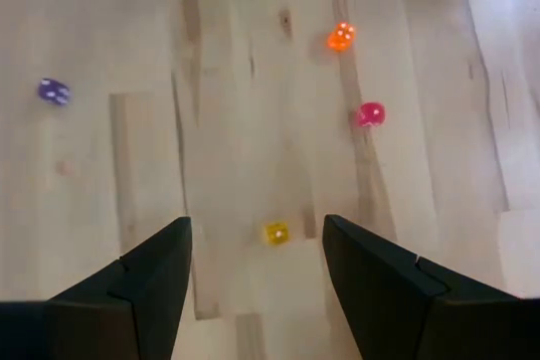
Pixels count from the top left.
Input: To lose sight of the small purple die near x=52, y=90 as quickly as possible by panning, which way should the camera go, right or left?
Output: right
Input: If this photo were rotated a full 360 degrees, would the small purple die near x=52, y=90 end up to the left or right of the tiny yellow die near x=277, y=230?
Output: left
